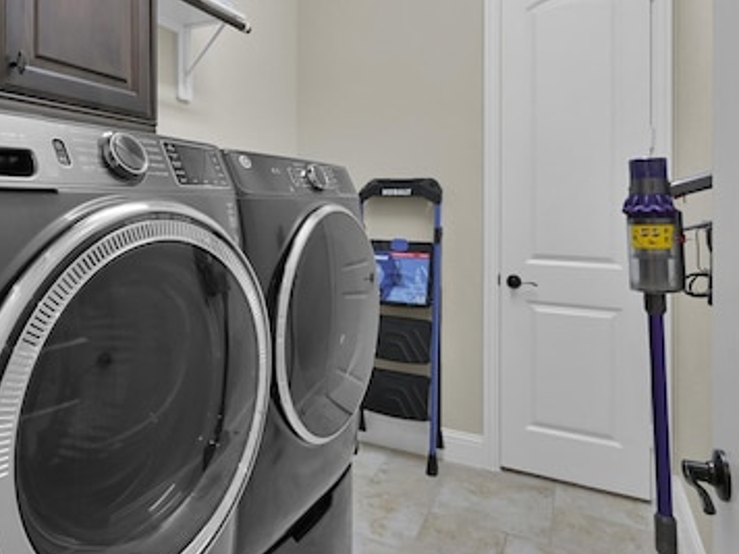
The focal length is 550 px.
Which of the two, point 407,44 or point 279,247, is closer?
point 279,247

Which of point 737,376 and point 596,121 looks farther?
point 596,121

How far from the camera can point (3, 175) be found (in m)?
0.66

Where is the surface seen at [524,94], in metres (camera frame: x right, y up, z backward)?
(0.70, 0.87, -2.71)

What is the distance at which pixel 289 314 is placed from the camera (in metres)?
1.29

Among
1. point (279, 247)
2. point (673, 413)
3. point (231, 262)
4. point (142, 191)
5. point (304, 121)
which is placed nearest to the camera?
point (142, 191)

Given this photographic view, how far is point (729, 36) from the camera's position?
0.84m

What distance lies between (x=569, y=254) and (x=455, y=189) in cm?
60

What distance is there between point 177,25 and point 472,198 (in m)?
1.60

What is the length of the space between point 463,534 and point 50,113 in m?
2.06

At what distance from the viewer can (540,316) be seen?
2.76 m

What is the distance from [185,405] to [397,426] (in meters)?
2.15

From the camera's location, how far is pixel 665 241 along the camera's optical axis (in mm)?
1611

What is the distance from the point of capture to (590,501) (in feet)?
8.64

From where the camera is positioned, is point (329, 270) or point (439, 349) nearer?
point (329, 270)

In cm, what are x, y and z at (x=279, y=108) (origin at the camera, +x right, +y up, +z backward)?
(-51, 93, -295)

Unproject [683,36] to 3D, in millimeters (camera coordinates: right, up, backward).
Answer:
(1184, 943, -2332)

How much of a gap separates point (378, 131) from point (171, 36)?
124 centimetres

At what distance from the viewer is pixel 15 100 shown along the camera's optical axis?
1.06 meters

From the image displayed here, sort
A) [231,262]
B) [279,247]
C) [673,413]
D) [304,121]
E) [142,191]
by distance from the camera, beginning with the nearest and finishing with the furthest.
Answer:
[142,191] < [231,262] < [279,247] < [673,413] < [304,121]

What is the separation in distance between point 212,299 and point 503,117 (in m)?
2.14

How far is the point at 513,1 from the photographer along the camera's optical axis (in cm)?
270

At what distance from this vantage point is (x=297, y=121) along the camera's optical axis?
10.3 ft
